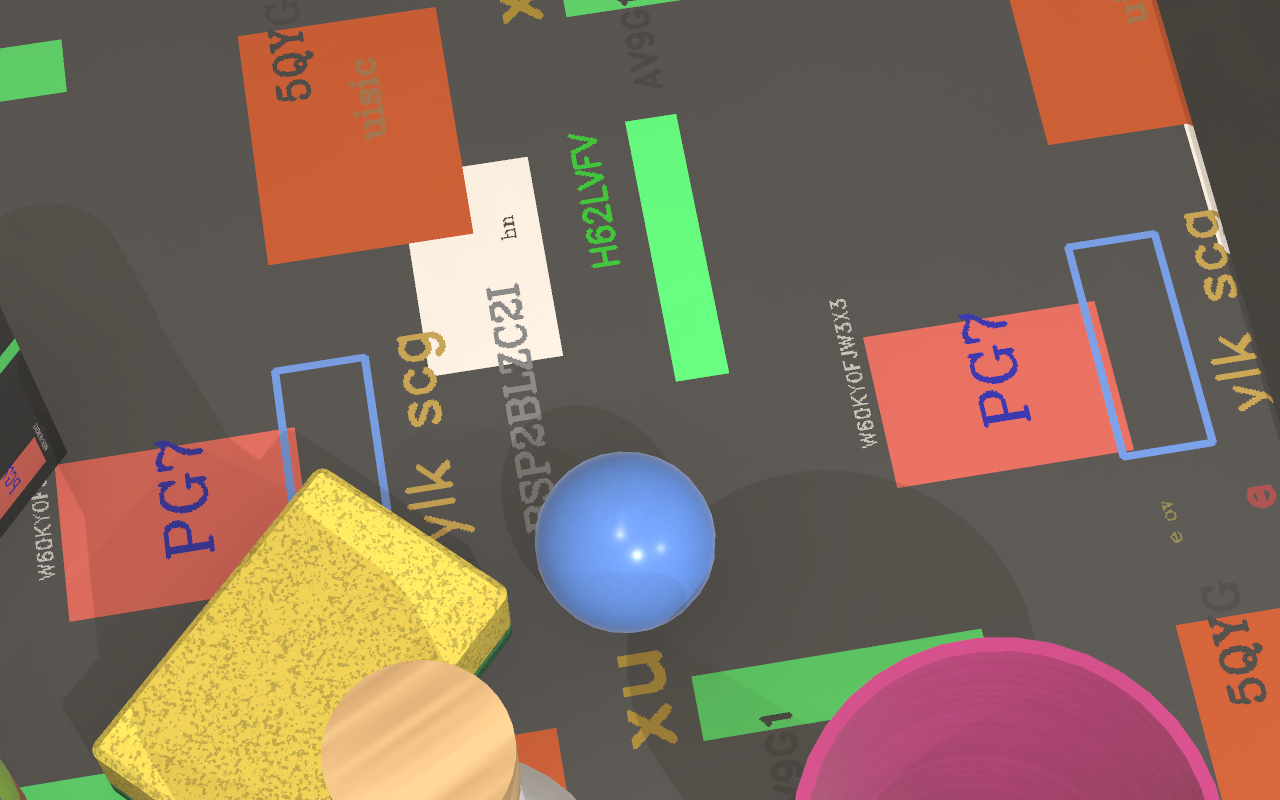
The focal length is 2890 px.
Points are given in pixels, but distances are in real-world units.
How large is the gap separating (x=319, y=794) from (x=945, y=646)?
0.152 meters

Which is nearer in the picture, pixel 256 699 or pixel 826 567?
pixel 256 699

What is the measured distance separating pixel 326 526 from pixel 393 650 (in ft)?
0.115

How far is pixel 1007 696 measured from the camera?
0.606 meters

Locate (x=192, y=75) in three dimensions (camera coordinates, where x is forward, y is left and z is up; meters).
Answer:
(0.763, 0.118, 0.086)

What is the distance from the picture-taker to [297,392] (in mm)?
724

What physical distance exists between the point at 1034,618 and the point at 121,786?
0.220 meters

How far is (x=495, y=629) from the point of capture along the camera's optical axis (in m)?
0.679

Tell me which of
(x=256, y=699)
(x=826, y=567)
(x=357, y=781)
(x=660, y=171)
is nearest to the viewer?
(x=357, y=781)

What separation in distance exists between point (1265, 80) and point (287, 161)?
918 millimetres

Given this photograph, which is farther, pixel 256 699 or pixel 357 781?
pixel 256 699

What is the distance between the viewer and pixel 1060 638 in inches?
27.39

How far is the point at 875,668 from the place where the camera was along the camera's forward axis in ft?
2.273

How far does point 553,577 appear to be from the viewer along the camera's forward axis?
673 mm

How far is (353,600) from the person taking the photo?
67.0 cm

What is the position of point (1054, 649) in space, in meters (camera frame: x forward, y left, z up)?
(0.590, -0.085, -0.051)

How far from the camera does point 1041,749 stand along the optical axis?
62.3 centimetres

